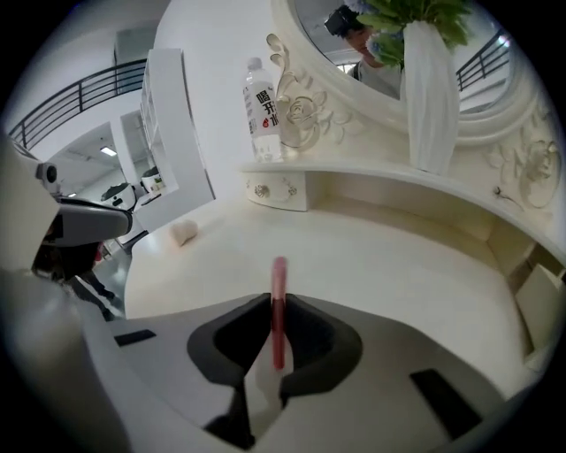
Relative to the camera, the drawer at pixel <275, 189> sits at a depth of 24.7 cm.
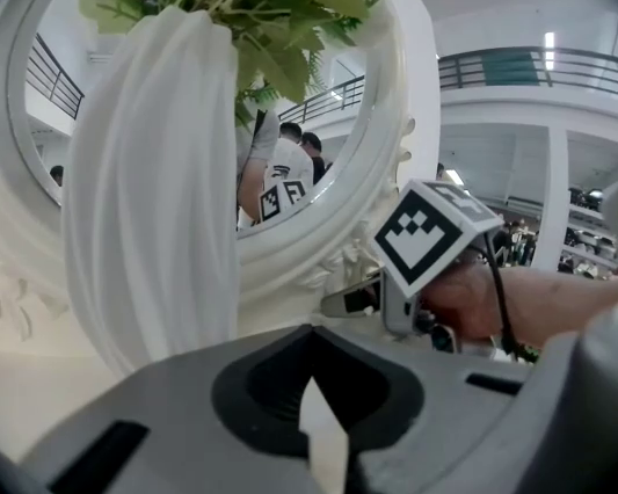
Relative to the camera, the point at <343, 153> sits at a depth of 22.2 cm.
